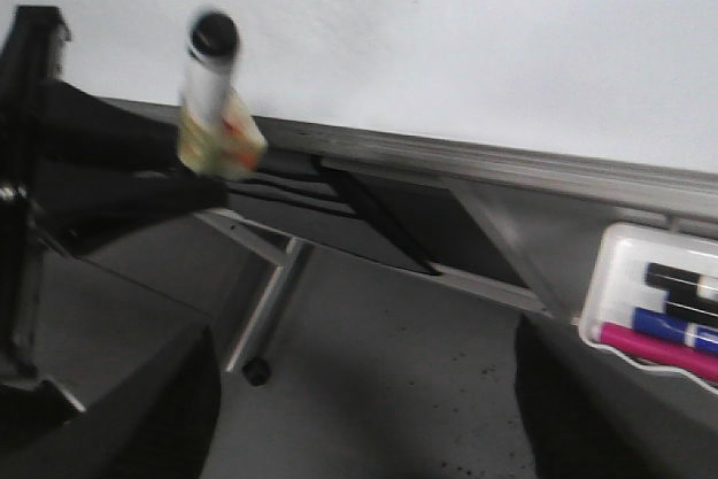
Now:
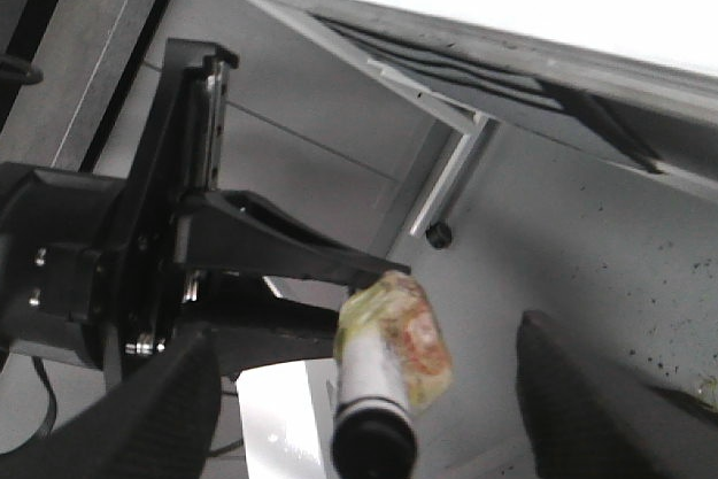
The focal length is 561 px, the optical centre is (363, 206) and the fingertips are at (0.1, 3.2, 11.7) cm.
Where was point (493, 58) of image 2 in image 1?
[289, 143]
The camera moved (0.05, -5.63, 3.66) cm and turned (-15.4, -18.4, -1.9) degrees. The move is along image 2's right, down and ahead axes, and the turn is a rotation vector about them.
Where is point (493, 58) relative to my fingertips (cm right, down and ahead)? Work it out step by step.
Match in image 1: (289, 143)
Lens distortion: small
With the camera's turn undone = (289, 143) rotated by (15.4, 18.4, 1.9) degrees = (478, -21)
Shift in y = -21 - 58 = -79 px
Pixels from centre = -21 - 206 = -227 px
Depth = (focal length * move down - pixels from centre * move ahead) / shift = (561 * (-5.63) - (-227) * 3.66) / (-79) = (-3158.43 - (-830.82)) / (-79) = -2327.61 / (-79) = 29.5 cm
Right of the camera = (x - centre x) * depth / focal length = (493 - 363) * 29.5 / 561 = 6.8 cm
Down from the camera = (y - centre y) * depth / focal length = (58 - 206) * 29.5 / 561 = -7.8 cm
Offset = (right, down, depth) - fingertips = (6.8, -7.8, 29.5) - (0.1, 3.2, 11.7) = (6.7, -11.0, 17.8) cm
Between the fingers? no
